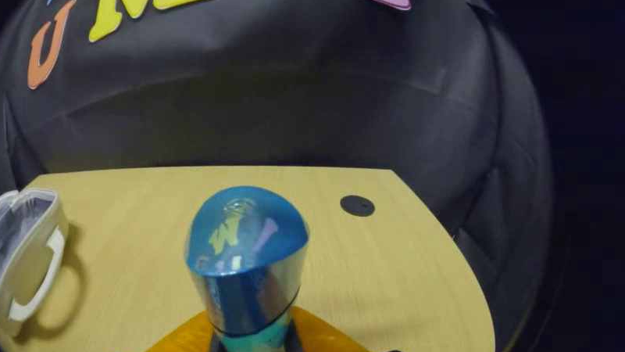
Using depth, how far is the spot at (267, 69) from the spot at (444, 201), in centimetres?
about 63.7cm
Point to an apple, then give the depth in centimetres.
not in view
Less than 80cm from the camera: is that where the spot at (84, 153) is? (Y/N)
Y
What is the direct line distance between the spot at (162, 192) and the table @ (377, 285), in centimetres?
about 37.1cm
